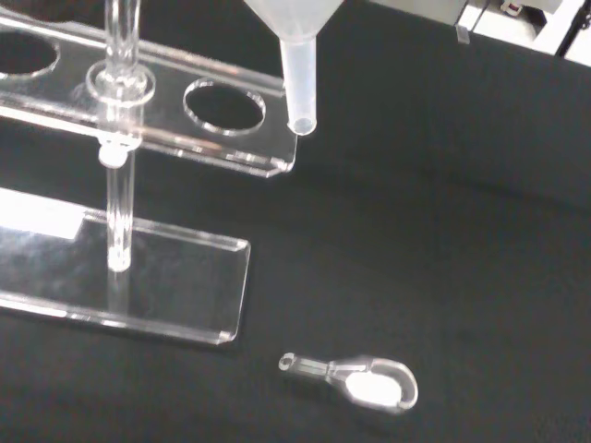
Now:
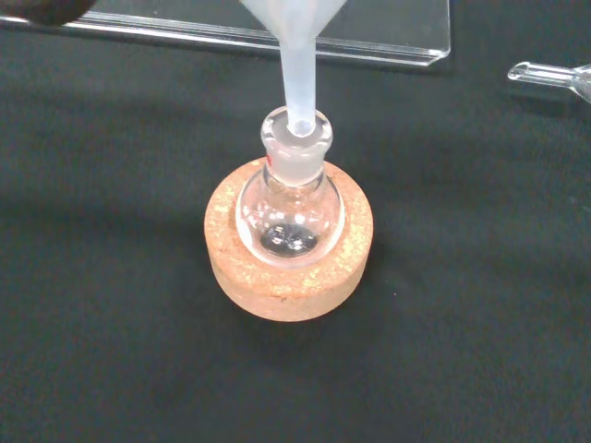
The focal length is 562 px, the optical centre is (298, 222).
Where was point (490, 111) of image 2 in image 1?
[262, 394]
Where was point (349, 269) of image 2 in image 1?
out of view
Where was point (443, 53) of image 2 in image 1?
[231, 336]
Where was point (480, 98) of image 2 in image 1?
[256, 380]
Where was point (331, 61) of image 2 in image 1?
[135, 338]
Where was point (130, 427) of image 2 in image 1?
out of view
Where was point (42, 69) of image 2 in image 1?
out of view
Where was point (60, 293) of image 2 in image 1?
out of view
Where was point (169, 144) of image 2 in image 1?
out of view
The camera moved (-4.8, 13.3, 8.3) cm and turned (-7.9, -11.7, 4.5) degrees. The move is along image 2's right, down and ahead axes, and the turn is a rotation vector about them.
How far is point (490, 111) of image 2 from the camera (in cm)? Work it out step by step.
Match in image 1: (262, 394)
Lens distortion: small
With the camera's turn undone = (262, 394) rotated by (7.9, 11.7, -4.5) degrees = (387, 311)
Shift in y = 311 - 111 = 200 px
Pixels from centre = 311 - 222 = 89 px
Depth = (focal length * move down - pixels from centre * move ahead) / shift = (562 * 13.3 - 89 * 8.3) / 200 = (7474.6 - 738.7) / 200 = 6735.9 / 200 = 33.7 cm
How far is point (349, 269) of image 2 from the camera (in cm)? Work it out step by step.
Match in image 1: out of view, so can't triangulate
Depth by eye ≈ 24.9 cm
